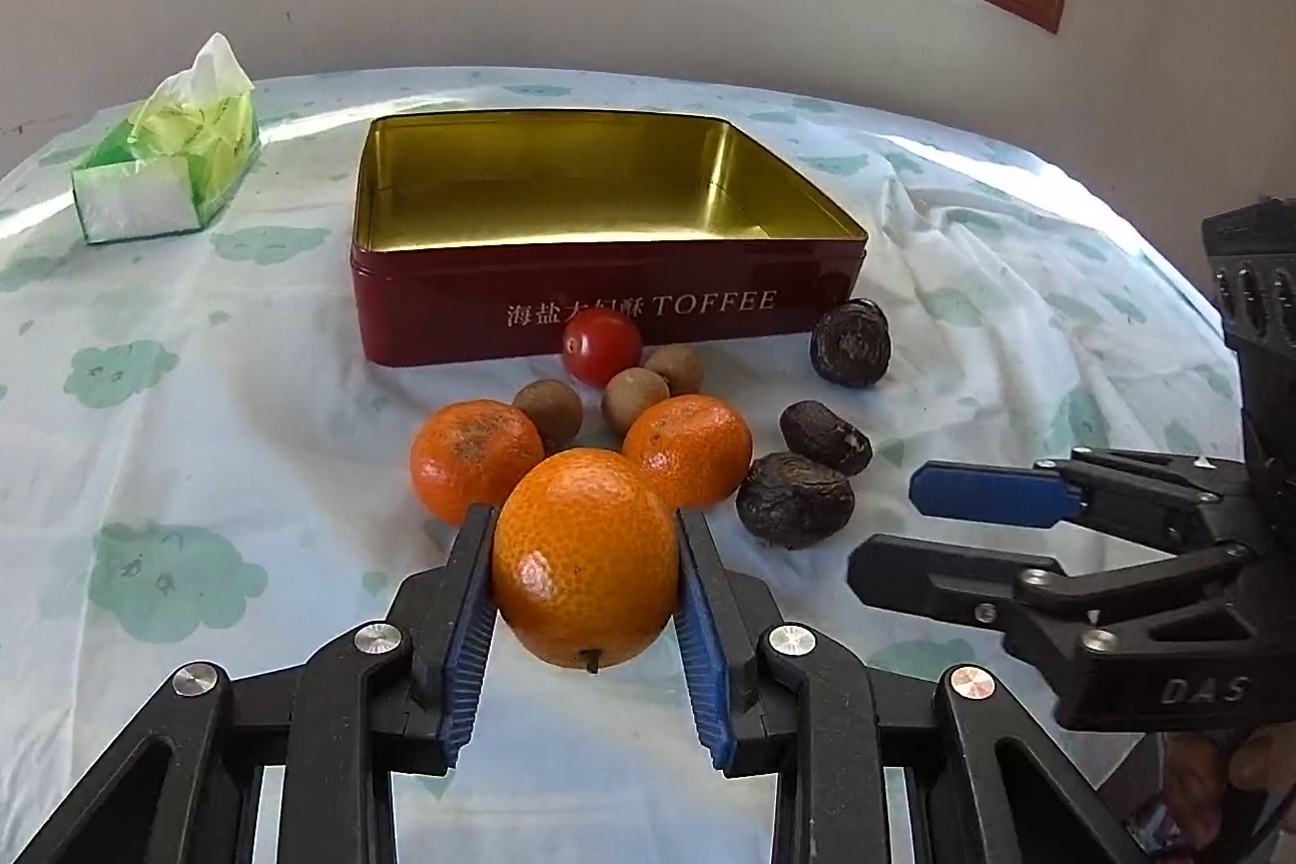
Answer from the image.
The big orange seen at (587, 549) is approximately 32 millimetres in width.
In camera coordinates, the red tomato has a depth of 232 millimetres.
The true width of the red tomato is 30 millimetres.
